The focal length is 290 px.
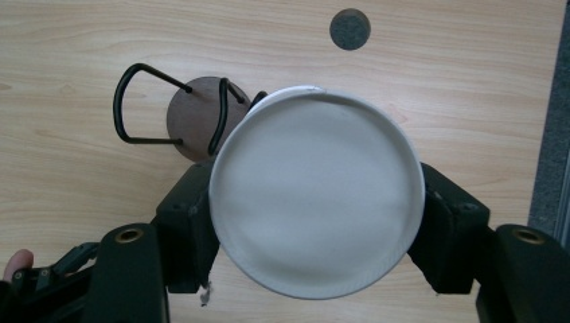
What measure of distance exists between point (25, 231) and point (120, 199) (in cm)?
13.8

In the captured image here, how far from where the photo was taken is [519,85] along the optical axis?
351 millimetres

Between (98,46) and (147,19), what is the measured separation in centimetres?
7.1

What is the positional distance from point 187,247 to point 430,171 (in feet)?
0.234

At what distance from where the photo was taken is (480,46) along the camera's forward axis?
349 millimetres

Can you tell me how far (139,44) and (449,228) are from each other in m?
0.401

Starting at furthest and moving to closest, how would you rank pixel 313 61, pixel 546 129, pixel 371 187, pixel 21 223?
pixel 546 129, pixel 21 223, pixel 313 61, pixel 371 187

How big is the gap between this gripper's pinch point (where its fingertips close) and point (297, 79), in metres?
0.269

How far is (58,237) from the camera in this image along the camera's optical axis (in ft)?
1.269

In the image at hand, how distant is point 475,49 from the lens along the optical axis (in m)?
0.350

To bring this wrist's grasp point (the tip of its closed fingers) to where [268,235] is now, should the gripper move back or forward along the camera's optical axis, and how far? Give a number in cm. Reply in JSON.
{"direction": "back", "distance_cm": 3.3}

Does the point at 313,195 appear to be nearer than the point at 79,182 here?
Yes

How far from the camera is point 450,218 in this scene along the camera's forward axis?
0.068 meters

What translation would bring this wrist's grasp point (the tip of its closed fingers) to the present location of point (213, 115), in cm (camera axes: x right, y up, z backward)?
(-9.5, 6.2, -24.2)

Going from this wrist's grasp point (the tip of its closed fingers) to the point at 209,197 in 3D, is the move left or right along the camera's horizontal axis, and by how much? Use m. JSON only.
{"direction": "left", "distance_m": 0.029}

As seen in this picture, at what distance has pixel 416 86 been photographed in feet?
1.166

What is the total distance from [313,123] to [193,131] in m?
0.308

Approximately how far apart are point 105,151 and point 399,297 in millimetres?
423

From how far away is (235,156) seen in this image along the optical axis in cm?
7.6

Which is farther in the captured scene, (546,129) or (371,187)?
(546,129)

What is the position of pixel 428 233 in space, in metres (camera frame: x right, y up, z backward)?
(0.039, -0.019, -0.078)

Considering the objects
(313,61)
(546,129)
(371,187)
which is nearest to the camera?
(371,187)

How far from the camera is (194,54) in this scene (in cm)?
36.1

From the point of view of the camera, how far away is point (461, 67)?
0.352m

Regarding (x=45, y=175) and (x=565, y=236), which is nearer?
(x=45, y=175)

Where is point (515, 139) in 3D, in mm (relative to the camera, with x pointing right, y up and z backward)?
(285, 27, -357)

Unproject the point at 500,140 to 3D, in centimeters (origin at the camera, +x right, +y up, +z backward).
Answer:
(26.7, 2.5, -35.7)
